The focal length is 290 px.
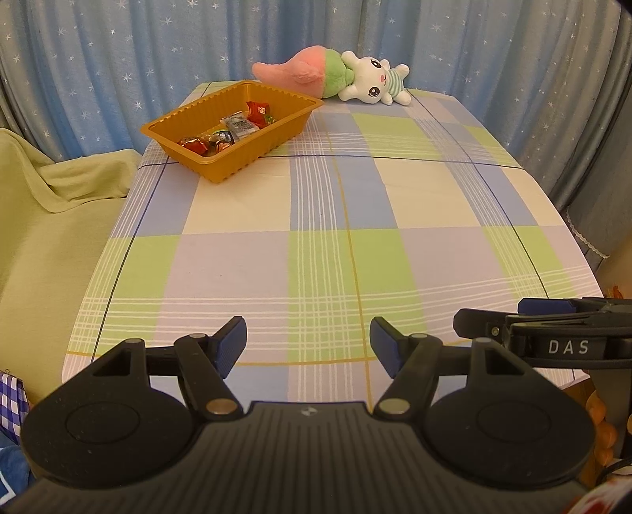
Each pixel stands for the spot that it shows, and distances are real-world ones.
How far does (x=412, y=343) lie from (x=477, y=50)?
1098 mm

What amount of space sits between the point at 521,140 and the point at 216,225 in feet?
4.370

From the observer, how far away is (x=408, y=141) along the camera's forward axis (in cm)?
54.3

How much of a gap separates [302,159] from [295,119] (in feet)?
0.231

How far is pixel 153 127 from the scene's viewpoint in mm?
438

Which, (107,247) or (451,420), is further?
(107,247)

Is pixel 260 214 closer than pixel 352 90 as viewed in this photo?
Yes

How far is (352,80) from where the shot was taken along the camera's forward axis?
1.983 feet

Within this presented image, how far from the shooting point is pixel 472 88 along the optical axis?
843 millimetres

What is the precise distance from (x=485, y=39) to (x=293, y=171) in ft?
2.931

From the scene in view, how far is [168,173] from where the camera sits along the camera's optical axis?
45.1 cm

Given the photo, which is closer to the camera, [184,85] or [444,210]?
[444,210]

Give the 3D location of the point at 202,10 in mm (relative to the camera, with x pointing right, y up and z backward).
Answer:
(-303, 681, -590)

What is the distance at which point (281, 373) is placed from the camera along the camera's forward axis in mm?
265

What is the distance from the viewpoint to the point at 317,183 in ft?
1.456

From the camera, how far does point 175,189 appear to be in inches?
16.70

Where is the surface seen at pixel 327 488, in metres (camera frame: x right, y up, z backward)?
(0.003, -0.040, -0.038)
